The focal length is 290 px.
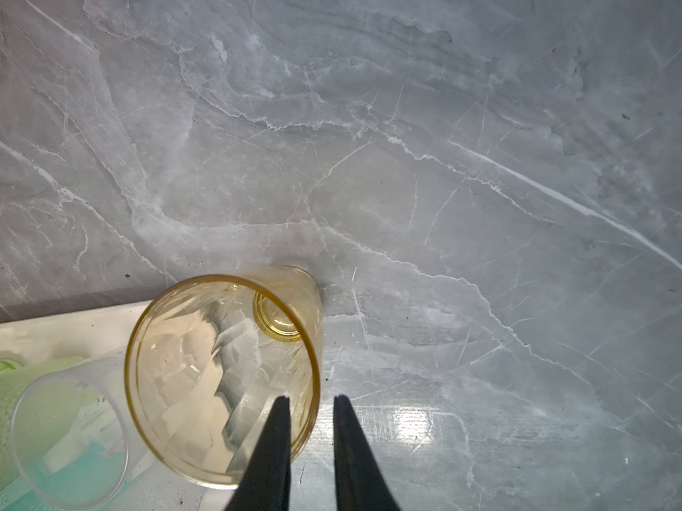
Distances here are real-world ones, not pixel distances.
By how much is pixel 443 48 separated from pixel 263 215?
0.197 metres

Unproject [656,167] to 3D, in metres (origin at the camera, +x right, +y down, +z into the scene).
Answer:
(0.240, -0.064, 0.240)

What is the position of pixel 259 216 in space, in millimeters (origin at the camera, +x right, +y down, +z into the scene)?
(-73, -32, 249)

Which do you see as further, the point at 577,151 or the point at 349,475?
the point at 577,151

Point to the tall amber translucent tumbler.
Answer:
[223,376]

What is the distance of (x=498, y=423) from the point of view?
0.840 feet

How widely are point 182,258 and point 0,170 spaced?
0.674 feet

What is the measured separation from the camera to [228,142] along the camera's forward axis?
0.245 meters

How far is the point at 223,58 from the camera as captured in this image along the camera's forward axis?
24.0cm

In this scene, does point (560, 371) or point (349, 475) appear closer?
point (349, 475)

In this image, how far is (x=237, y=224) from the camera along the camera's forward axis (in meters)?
0.250

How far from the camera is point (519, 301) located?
0.249 metres

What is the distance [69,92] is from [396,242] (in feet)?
1.085

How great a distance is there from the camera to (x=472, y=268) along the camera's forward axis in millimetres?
248

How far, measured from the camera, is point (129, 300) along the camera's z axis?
0.841ft

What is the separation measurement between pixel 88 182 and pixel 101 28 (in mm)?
133

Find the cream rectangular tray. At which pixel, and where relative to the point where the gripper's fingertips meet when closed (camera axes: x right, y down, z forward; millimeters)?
(50, 332), offset (-273, 22, 161)

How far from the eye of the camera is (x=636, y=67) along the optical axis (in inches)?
9.29
